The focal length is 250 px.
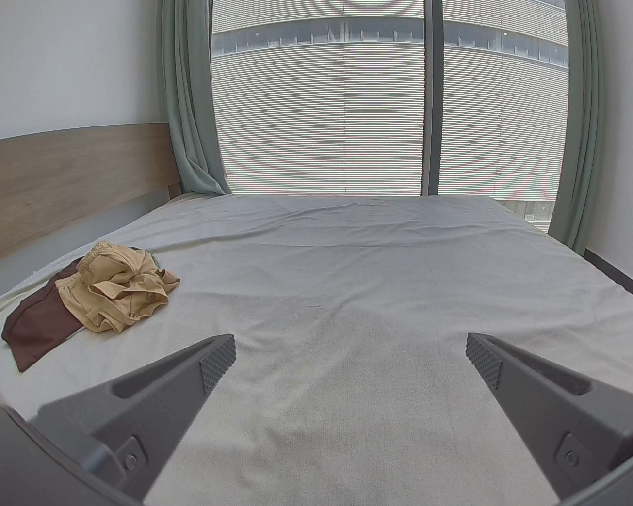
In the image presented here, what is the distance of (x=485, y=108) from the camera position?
107.2 centimetres

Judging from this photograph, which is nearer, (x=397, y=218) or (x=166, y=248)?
(x=166, y=248)

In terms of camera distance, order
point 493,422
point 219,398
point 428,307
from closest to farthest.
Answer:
point 493,422 < point 219,398 < point 428,307

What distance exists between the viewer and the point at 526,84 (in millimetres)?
938

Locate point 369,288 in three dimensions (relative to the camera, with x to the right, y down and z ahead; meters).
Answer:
(0.124, 0.087, 0.594)

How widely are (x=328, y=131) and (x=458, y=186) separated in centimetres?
85.3

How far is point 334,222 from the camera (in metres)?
1.014

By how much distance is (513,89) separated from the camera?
3.200ft

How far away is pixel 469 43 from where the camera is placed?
0.927m

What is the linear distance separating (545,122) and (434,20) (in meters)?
0.918

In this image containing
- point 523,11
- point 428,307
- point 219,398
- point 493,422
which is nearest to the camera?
point 493,422

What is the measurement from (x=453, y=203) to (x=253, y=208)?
3.361 feet

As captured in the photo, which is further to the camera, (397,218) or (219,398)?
(397,218)

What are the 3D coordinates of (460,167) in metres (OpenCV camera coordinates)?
(0.837, -0.479, 1.256)

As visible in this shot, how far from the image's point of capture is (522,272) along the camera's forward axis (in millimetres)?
565

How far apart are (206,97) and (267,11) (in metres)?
0.648

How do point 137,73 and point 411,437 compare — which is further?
point 137,73

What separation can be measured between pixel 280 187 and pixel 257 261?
0.914 m

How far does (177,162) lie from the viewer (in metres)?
1.412

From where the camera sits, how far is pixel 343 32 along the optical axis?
1098 mm

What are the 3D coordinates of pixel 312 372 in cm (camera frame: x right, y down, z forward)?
(-1.0, 19.7, 40.3)

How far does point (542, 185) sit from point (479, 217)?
2.571 feet

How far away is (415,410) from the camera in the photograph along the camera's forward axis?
31.7 cm
